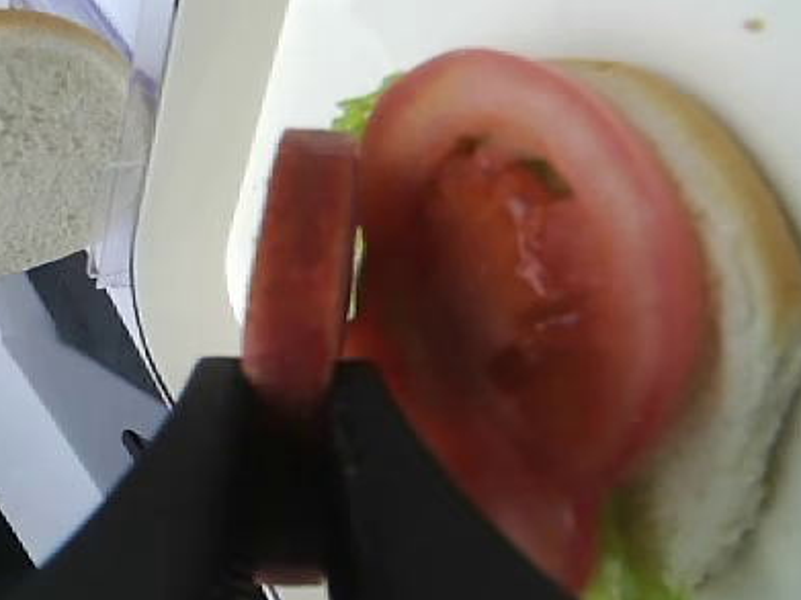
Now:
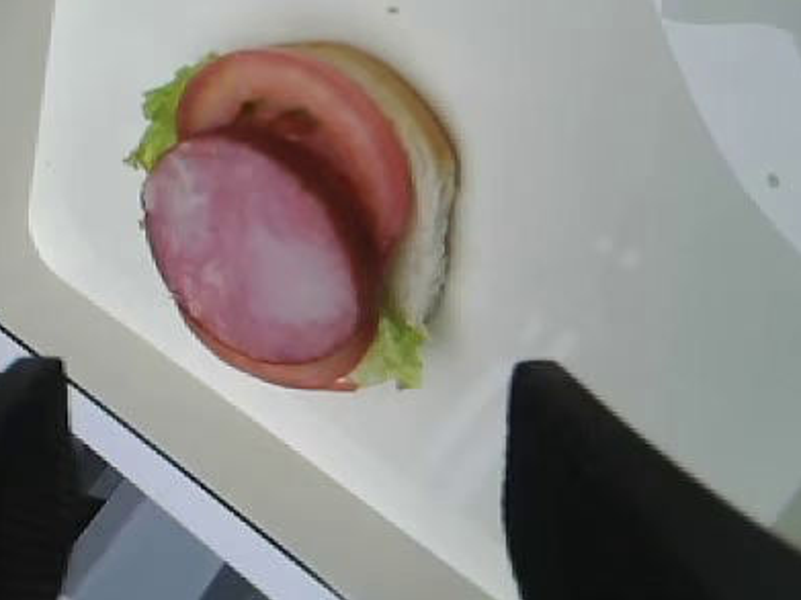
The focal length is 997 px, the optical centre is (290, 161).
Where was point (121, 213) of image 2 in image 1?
hidden
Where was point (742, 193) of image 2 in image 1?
out of view
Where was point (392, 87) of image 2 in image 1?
[719, 157]
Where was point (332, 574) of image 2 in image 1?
out of view
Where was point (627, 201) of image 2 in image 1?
out of view
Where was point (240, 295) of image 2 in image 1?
hidden
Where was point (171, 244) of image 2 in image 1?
hidden
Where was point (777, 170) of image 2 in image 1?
out of view
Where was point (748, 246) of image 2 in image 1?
out of view
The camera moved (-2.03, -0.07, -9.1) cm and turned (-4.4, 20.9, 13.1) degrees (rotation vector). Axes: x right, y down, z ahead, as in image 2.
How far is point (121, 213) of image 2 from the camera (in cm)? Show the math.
In image 1: hidden, so can't triangulate
Depth by eye ≈ 31.5 cm
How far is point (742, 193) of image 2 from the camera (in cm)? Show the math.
In image 1: out of view, so can't triangulate
Depth by eye ≈ 20.3 cm
